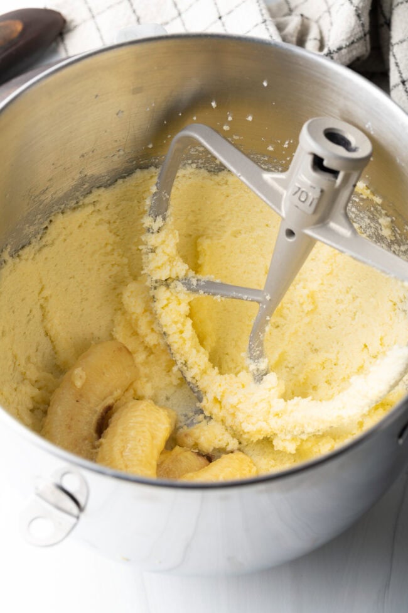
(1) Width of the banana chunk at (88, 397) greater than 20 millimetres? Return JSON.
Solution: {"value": true}
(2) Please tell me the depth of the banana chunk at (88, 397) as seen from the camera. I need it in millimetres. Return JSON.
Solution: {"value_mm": 536}
